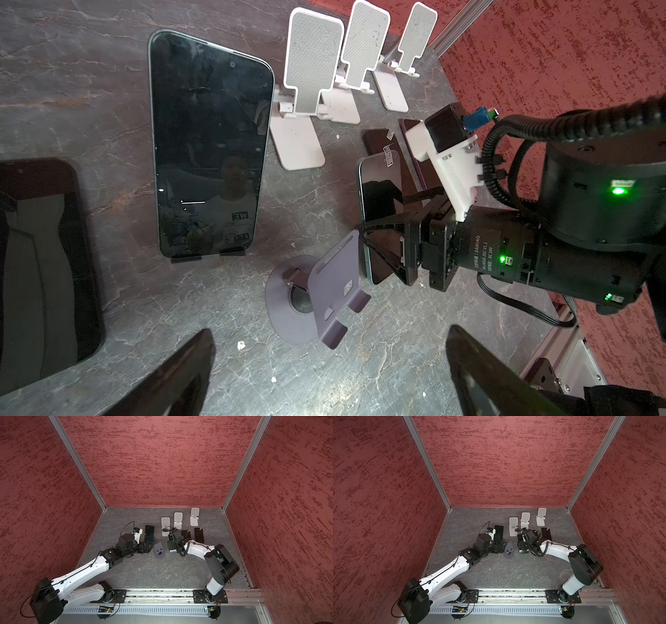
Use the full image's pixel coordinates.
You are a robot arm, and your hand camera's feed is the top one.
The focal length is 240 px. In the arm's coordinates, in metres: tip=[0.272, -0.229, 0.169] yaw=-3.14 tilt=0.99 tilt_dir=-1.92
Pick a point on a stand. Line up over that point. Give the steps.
Stand: at (316, 298)
Going straight down, the gripper lands at: (247, 332)
Offset right in the picture ≈ 0.028 m
Offset up in the picture ≈ 0.022 m
Picture right, in the arm's axes = (cos(yaw), sin(yaw)) = (cos(-3.14), sin(-3.14)) = (-1.000, -0.002)
Picture up, in the arm's axes = (-sin(yaw), cos(yaw)) = (0.002, -1.000)
Move = offset right · picture right + offset up · picture up = 0.028 · (-1.000, -0.002) + 0.022 · (0.002, -1.000) = (-0.028, -0.022) m
Target = tip + move = (0.272, -0.229) + (-0.028, -0.022) = (0.244, -0.251) m
Length of the move = √((-0.028)² + (-0.022)²) = 0.036 m
Lined up already (within 0.02 m)? 0.036 ≥ 0.02, so no
